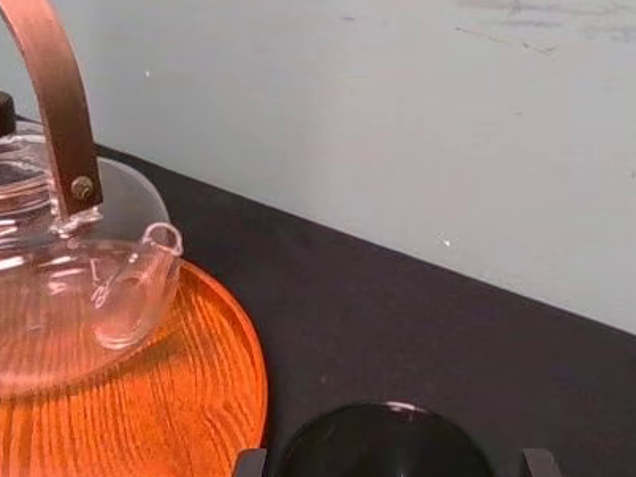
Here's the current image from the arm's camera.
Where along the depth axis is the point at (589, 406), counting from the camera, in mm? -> 290 mm.
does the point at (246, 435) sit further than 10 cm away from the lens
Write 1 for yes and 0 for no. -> 1
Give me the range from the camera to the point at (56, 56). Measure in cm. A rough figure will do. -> 25 cm.
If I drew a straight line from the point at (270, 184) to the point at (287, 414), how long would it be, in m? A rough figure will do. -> 0.24 m.
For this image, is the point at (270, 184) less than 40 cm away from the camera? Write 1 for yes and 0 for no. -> 0
